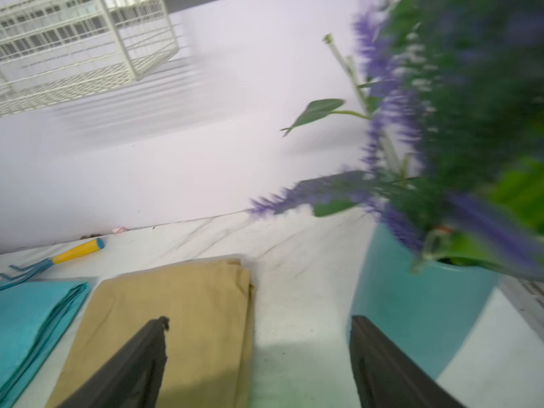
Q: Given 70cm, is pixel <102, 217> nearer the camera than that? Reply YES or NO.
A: YES
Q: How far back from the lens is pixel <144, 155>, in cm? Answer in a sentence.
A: The depth of pixel <144, 155> is 42.3cm.
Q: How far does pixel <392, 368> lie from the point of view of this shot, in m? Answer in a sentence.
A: Looking through the camera, pixel <392, 368> is about 0.070m away.
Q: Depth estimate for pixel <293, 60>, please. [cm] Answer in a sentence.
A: Pixel <293, 60> lies at roughly 35.4cm from the camera.
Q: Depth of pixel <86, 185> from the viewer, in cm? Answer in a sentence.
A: Measured from the camera, pixel <86, 185> is 45.2cm away.
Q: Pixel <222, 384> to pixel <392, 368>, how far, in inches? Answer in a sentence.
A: The distance separating pixel <222, 384> and pixel <392, 368> is roughly 11.3in.
